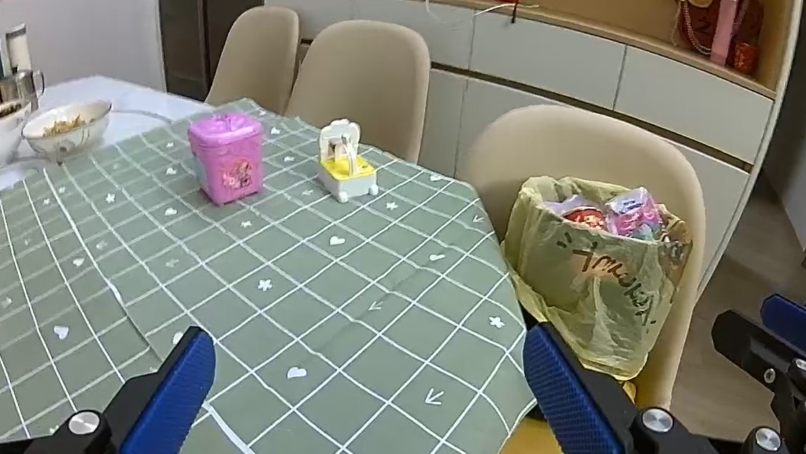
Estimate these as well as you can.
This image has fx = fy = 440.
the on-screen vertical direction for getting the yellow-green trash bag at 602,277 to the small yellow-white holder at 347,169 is up
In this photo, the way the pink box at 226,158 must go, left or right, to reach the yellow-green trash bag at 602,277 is right.
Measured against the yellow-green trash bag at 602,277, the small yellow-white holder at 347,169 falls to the left in the image.
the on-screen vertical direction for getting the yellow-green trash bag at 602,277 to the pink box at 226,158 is up
